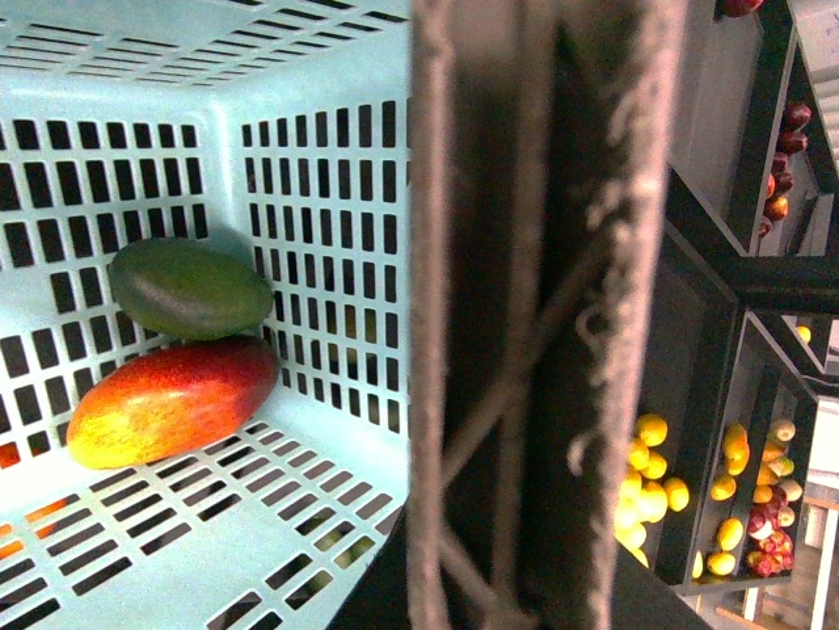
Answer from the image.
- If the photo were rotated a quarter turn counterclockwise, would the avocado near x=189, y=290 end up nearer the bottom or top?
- Bottom
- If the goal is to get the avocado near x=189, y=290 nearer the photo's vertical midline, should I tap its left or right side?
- Left
